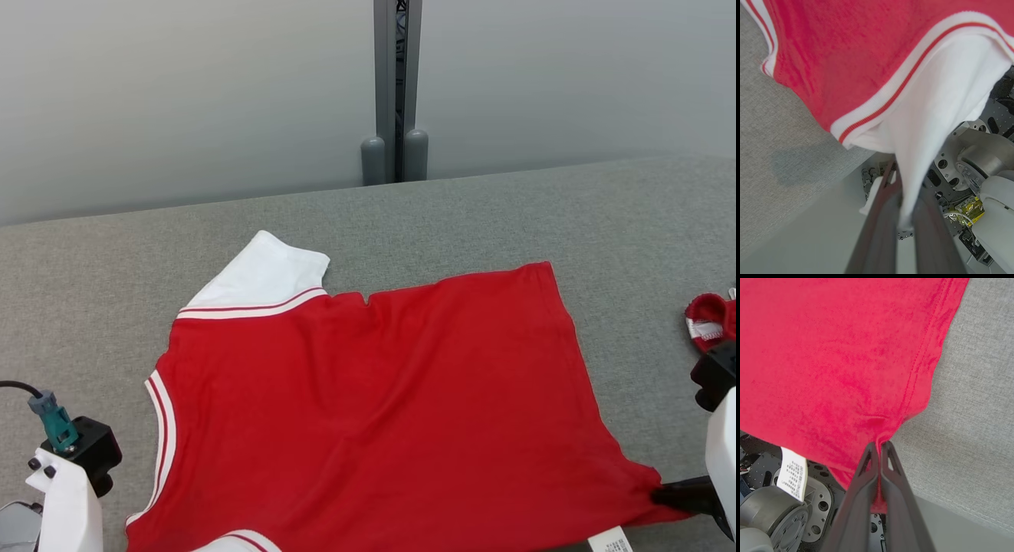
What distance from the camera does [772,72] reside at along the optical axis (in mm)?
161

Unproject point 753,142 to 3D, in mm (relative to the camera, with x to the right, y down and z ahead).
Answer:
(-107, 5, 180)

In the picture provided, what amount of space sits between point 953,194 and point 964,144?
150 millimetres

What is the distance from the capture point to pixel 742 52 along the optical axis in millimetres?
157

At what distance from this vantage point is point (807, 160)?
0.199m

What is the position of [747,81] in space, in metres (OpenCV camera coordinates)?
(-0.103, -0.045, 0.164)

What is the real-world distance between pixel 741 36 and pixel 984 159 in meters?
0.405

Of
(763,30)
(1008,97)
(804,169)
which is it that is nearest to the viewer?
(763,30)

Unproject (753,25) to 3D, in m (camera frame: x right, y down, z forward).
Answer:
(-0.095, -0.086, 0.154)

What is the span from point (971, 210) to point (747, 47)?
0.558m

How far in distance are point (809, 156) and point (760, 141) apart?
0.042 metres

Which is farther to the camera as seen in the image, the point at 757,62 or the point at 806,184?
the point at 806,184

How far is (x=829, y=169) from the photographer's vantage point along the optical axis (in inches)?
8.13

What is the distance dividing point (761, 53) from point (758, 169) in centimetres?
10.3

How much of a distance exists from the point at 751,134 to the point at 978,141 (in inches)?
15.64

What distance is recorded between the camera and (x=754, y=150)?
0.183m

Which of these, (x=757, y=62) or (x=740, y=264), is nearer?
(x=757, y=62)

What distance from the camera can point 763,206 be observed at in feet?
0.662

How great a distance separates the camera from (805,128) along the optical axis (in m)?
0.187

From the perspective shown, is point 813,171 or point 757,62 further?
point 813,171

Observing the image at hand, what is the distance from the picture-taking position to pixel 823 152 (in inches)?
7.88

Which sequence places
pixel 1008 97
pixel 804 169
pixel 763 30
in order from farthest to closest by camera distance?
pixel 1008 97 > pixel 804 169 > pixel 763 30

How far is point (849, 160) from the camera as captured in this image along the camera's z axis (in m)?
0.208
